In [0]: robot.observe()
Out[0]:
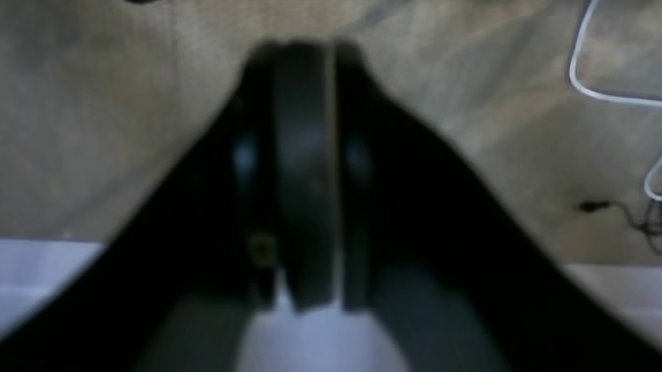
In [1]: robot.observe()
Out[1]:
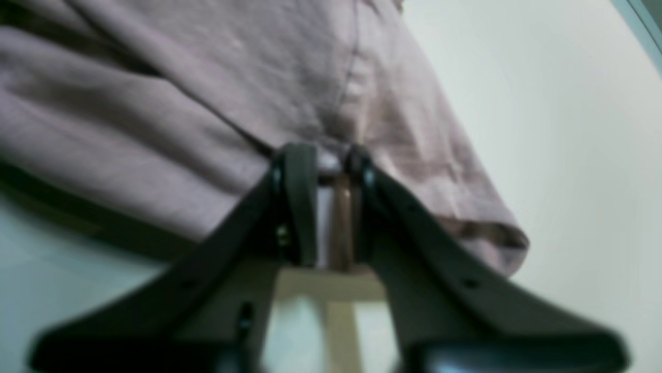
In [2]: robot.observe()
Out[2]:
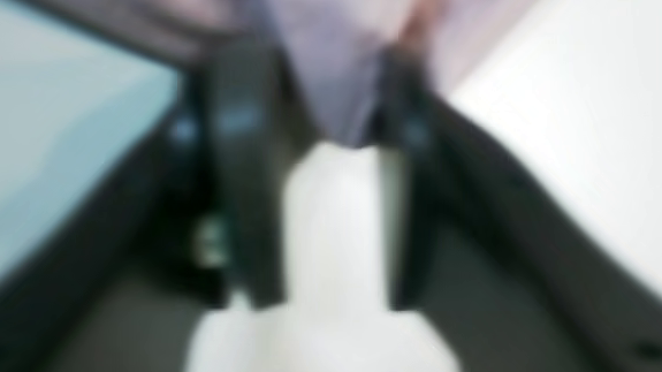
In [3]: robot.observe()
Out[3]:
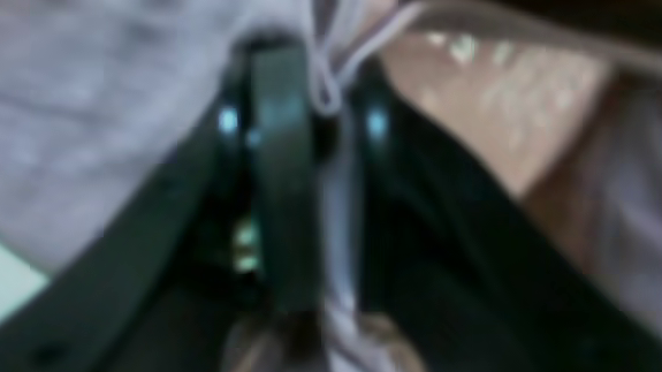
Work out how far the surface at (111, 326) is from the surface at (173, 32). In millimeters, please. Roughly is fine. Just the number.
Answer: 134
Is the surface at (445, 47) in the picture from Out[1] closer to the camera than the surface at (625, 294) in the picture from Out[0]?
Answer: yes
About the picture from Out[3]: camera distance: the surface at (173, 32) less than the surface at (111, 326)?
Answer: no
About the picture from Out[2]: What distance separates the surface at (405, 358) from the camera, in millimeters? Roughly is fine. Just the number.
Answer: 147
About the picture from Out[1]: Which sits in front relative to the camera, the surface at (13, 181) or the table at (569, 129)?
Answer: surface at (13, 181)
